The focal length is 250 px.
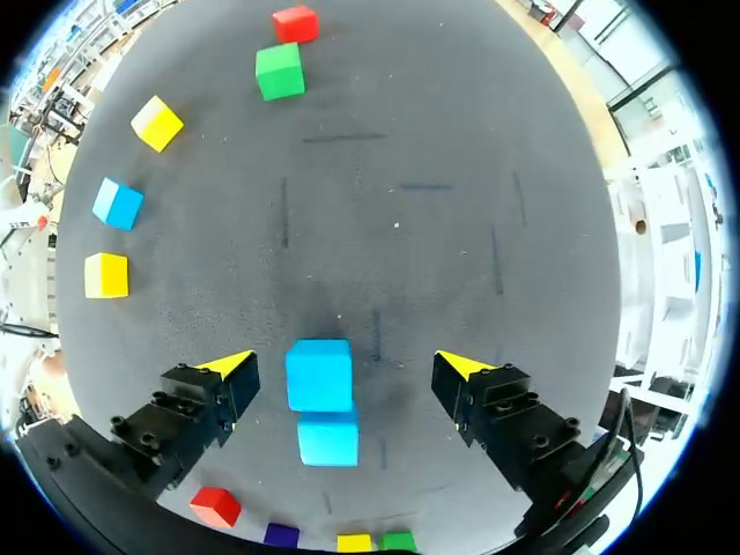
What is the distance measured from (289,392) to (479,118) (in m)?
0.217

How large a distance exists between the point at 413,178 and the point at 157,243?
0.583 ft

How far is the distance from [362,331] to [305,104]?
0.153 metres

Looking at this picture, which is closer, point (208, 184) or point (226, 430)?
point (226, 430)

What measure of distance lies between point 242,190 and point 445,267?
0.131m

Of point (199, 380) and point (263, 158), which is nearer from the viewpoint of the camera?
point (199, 380)

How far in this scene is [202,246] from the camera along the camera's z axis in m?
0.132

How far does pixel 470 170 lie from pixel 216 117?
0.186 metres

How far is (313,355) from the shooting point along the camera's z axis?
103 millimetres

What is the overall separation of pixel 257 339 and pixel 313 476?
112mm

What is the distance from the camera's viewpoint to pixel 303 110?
0.138m

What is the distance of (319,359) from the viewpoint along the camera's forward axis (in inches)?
4.04

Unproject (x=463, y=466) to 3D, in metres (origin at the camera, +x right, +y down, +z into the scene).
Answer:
(0.085, 0.154, 0.131)

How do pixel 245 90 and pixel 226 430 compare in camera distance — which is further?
pixel 245 90

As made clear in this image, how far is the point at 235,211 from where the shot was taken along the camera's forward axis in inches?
5.25

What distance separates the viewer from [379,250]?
5.33 inches

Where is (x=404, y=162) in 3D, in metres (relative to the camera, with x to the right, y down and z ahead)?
(0.030, -0.066, 0.138)

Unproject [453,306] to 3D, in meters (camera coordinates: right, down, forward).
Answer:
(0.058, 0.022, 0.136)

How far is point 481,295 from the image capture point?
13.6 centimetres

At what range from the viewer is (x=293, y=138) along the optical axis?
136 millimetres

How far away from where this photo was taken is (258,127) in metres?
0.136
